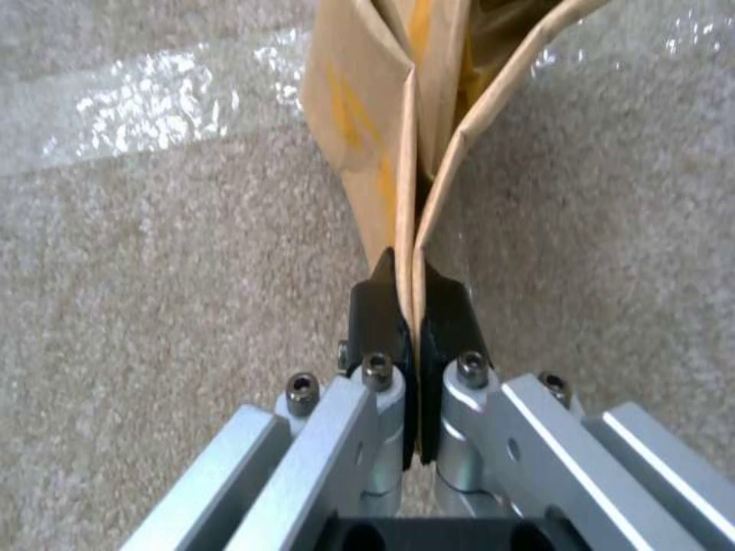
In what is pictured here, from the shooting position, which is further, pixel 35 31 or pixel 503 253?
pixel 35 31

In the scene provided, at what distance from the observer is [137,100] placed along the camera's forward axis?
194 millimetres

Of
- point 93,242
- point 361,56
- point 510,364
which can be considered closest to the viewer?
point 361,56

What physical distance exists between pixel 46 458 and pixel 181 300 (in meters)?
0.080

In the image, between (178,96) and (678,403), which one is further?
(178,96)

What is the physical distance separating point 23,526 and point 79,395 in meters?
0.045

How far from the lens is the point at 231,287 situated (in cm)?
16.9

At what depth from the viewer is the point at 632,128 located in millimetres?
157

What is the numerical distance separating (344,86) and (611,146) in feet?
0.374

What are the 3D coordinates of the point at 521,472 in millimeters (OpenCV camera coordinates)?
(30, 29, 74)

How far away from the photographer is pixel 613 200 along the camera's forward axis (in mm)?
153

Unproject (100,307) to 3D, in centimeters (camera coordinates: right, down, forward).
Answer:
(-12.7, 1.0, 17.7)

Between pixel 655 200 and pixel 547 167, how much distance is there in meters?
0.043

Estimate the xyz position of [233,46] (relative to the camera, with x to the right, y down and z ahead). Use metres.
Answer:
(-0.069, -0.090, 0.192)

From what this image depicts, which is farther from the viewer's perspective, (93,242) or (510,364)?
(93,242)

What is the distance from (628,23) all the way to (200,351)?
0.220m

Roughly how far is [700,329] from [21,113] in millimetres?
331

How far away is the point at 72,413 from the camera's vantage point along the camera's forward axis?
170 millimetres

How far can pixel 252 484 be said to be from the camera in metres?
0.069

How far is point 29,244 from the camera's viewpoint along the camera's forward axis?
18.8 cm

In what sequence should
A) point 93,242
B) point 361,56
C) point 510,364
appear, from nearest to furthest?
1. point 361,56
2. point 510,364
3. point 93,242

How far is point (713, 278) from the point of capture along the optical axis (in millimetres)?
143

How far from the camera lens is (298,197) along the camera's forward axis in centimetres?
17.2
